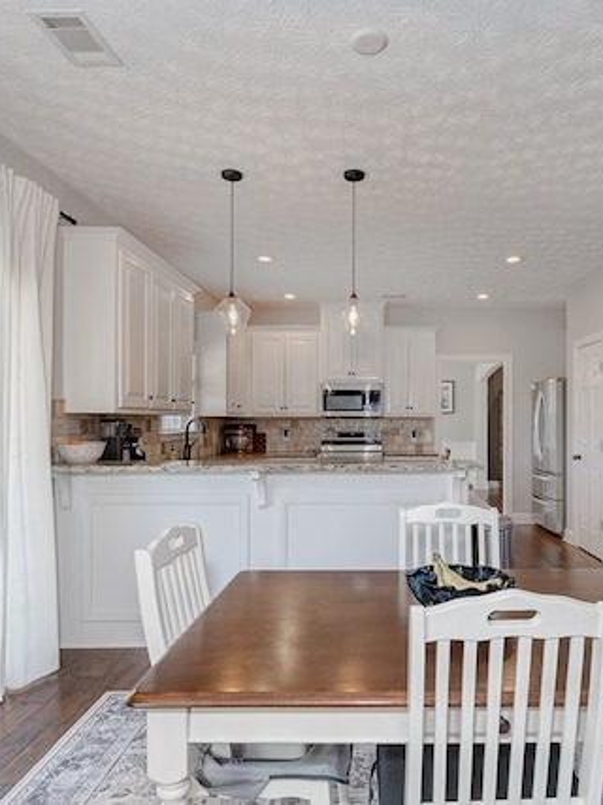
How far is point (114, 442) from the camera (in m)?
4.020
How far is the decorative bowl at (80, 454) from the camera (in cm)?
340.8
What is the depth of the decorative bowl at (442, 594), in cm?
178.3
